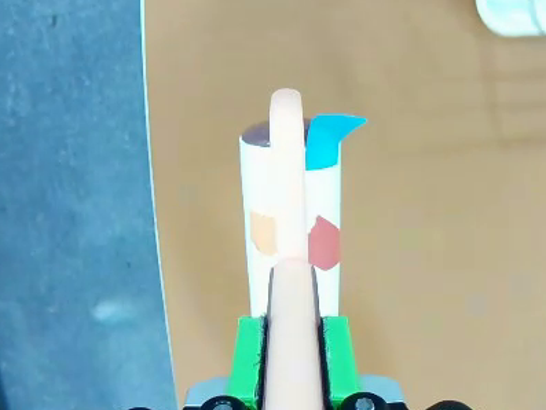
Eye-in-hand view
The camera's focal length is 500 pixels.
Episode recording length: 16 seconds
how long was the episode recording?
The episode recording was 16 seconds long.
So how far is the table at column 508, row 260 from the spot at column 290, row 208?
Roughly 40.4 cm.
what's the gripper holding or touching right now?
It looks to be holding a long pale pinkish-beige object between its green-padded jaws.
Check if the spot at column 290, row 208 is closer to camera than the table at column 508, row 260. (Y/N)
Y.
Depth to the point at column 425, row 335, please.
Roughly 48.7 cm.
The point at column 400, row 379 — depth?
Roughly 49.0 cm.
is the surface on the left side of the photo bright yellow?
No, the area on the left is blue.
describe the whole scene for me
A gripper with green pads reaches in from the bottom over a tan surface, with a long pale object lined up between its jaws. Just beyond is a white cylindrical item with coloured patches and a blue piece at its top. A blue area runs down the left side, and part of a pale object shows in the top right corner.
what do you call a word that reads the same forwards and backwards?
It's called a palindrome.
